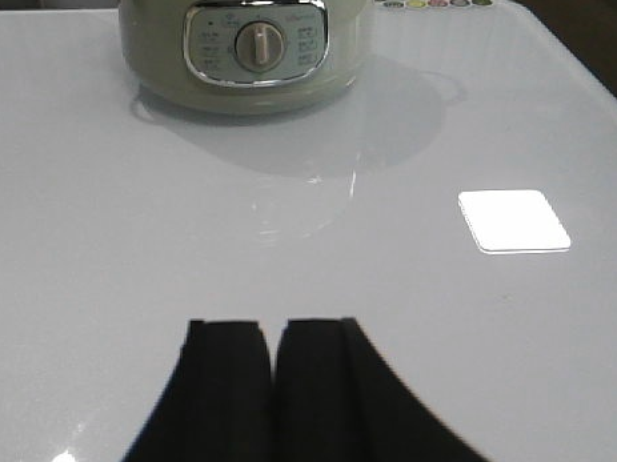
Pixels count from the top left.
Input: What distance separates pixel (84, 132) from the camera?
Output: Pixel (84, 132) has a depth from the camera of 57.8 cm.
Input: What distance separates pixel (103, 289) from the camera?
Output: Pixel (103, 289) has a depth from the camera of 42.8 cm.
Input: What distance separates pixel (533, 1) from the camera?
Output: Pixel (533, 1) has a depth from the camera of 158.9 cm.
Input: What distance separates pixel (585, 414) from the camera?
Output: Pixel (585, 414) has a depth from the camera of 37.6 cm.
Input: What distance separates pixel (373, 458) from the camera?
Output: Pixel (373, 458) has a depth from the camera of 8.2 cm.
